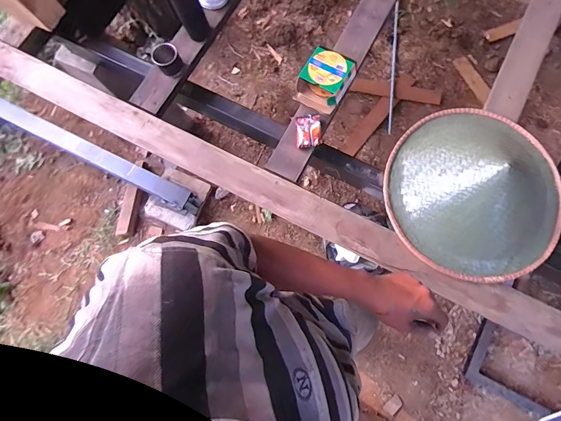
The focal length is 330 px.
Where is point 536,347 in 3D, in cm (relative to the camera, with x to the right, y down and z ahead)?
(108.5, 58.3, 127.9)

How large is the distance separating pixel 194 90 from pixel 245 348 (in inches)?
36.74

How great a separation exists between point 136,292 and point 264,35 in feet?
6.328

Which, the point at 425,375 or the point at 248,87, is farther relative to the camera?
the point at 248,87

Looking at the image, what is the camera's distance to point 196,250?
241 mm

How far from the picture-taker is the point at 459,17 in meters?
1.740

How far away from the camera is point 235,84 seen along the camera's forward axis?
1.819m

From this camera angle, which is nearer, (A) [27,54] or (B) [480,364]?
(A) [27,54]

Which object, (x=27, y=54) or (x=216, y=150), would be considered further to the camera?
(x=27, y=54)

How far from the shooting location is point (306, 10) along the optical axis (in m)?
1.820

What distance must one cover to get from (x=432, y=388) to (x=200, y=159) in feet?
4.200

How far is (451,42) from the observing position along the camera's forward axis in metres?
1.667

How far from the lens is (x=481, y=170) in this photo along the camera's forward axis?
640mm

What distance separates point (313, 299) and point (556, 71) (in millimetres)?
2000

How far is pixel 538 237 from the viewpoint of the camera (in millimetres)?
682

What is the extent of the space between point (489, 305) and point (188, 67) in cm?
98.4

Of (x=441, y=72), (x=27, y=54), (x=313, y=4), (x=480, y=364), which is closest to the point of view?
(x=27, y=54)

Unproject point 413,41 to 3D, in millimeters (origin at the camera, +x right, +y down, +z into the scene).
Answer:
(723, -914, 1693)

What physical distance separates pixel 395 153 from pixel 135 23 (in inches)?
67.82

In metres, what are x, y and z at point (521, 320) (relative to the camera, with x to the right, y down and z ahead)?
(0.547, 0.250, 0.687)

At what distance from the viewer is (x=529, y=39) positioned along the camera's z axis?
0.817 m

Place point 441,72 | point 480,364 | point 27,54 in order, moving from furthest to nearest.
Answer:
point 441,72 > point 480,364 > point 27,54

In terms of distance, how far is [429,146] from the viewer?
0.758 meters
